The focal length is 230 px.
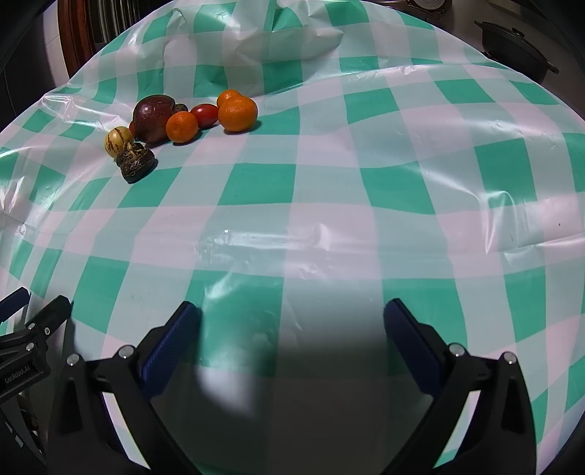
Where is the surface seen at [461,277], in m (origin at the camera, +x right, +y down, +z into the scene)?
(0.118, 0.026, 0.123)

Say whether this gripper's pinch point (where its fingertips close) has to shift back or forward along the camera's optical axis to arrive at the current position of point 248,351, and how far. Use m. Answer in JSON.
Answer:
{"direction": "back", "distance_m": 0.025}

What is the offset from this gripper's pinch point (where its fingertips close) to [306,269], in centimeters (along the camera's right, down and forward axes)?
(0.7, -1.9, 0.3)

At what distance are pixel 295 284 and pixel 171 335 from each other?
73 millimetres

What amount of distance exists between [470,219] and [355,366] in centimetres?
14.7

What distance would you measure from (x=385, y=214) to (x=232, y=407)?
0.16 metres

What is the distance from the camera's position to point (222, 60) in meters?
0.23

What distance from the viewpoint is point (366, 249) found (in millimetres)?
139

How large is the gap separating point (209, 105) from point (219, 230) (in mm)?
195

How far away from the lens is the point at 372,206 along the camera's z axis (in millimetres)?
160

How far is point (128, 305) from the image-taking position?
0.12m

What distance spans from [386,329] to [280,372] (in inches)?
2.37

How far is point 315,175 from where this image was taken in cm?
18.3

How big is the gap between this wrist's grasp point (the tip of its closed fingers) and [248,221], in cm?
6.3

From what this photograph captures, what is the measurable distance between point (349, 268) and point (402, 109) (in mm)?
173

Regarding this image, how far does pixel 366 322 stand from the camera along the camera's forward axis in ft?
0.37

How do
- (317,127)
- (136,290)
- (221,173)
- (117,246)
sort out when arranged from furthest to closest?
1. (317,127)
2. (221,173)
3. (117,246)
4. (136,290)

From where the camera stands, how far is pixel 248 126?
0.23 metres

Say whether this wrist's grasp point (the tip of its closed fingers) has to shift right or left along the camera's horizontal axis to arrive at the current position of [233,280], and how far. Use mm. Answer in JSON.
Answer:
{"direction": "left", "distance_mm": 36}

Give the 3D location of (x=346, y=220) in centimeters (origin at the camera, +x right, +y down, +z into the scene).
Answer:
(3.7, -1.4, 15.2)

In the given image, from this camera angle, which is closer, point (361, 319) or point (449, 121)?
point (361, 319)

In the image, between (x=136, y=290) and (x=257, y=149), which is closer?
(x=136, y=290)

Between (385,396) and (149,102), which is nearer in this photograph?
(385,396)

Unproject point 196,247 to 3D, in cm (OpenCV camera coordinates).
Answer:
(-6.4, 0.5, 14.1)

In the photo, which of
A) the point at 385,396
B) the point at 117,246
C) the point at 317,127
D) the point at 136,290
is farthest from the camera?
the point at 317,127

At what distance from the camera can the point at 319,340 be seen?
108 mm

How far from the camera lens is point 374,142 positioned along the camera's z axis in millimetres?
192
